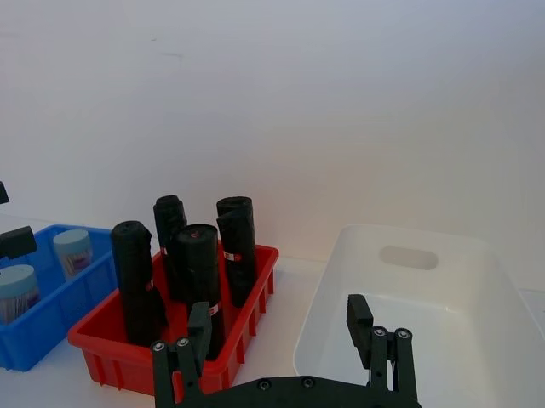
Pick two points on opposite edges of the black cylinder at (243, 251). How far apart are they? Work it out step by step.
Actual size ≈ 4.2 cm
Edge pixels: (224, 253), (254, 250)
Apparent size = √((254 − 224)² + (253 − 250)²) = 30 px
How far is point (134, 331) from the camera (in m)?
0.404
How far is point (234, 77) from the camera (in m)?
0.536
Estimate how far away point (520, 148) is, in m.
0.461
